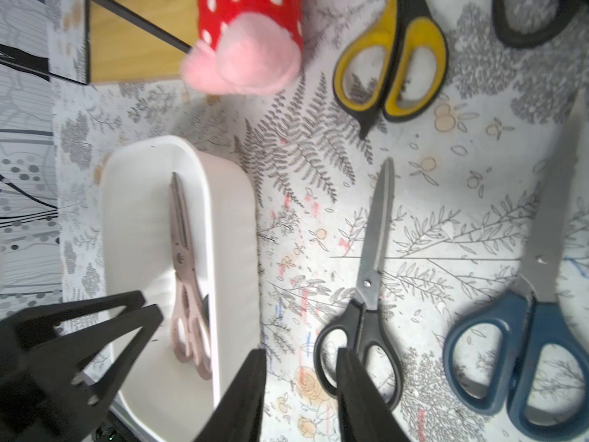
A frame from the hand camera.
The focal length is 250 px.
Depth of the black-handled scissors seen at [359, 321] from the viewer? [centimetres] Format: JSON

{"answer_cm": 18}

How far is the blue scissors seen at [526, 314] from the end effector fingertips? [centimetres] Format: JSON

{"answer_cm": 13}

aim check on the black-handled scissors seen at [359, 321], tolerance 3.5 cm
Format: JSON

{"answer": false}

